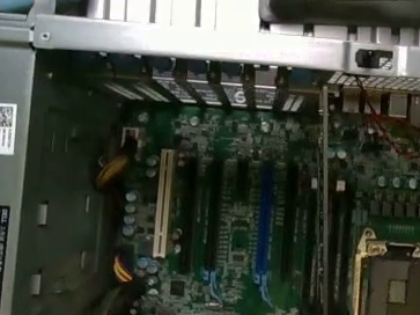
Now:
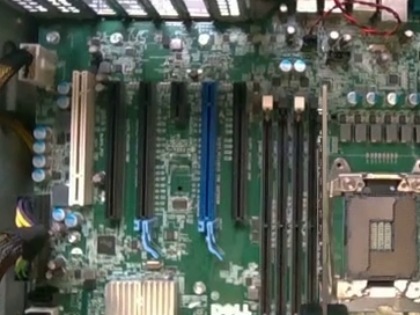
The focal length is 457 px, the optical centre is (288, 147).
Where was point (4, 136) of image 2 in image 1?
[105, 199]
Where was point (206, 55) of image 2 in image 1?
[266, 138]
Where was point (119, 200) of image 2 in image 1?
[191, 254]
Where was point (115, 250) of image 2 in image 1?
[184, 293]
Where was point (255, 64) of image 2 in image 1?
[304, 148]
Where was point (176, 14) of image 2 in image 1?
[245, 106]
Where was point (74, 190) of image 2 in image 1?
[158, 245]
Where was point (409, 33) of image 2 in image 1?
out of view
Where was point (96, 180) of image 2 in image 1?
[175, 237]
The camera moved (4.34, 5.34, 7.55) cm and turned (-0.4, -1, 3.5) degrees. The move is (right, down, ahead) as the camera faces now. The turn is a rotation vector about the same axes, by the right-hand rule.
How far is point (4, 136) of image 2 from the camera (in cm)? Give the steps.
In image 1: (105, 199)
Lens distortion: small
Corrected for the turn = (105, 199) rotated by (0.4, 1, -3.5) degrees = (118, 206)
Disparity in x = 118 - 4 = 114 px
Pixels from centre = 118 - 288 = -170 px
Depth = (focal length · move right - pixels from centre · move ahead) / disparity = (457 · 4.34 - (-170) · 7.55) / 114 = (1983.38 - (-1283.5)) / 114 = 3266.88 / 114 = 28.7 cm
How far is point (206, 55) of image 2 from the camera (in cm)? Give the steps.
In image 1: (266, 138)
Lens distortion: small
Corrected for the turn = (266, 138) rotated by (0.4, 1, -3.5) degrees = (273, 136)
Disparity in y = 136 - 55 = 81 px
Pixels from centre = 136 - 147 = -11 px
Depth = (focal length · move down - pixels from centre · move ahead) / disparity = (457 · 5.34 - (-11) · 7.55) / 81 = (2440.38 - (-83.05)) / 81 = 2523.43 / 81 = 31.2 cm
